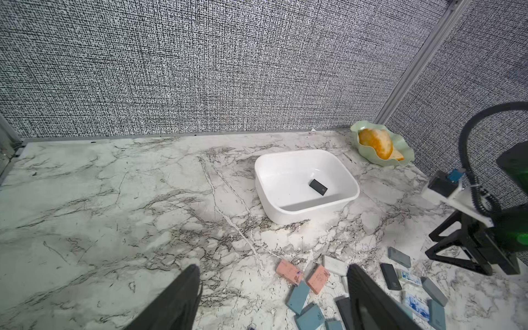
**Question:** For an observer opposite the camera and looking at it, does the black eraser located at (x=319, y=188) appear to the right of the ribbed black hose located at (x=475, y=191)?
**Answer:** Yes

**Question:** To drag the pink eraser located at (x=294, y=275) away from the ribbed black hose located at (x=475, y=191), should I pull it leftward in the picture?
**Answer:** Yes

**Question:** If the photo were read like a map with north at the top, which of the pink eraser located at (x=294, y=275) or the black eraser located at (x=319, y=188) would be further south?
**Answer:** The pink eraser

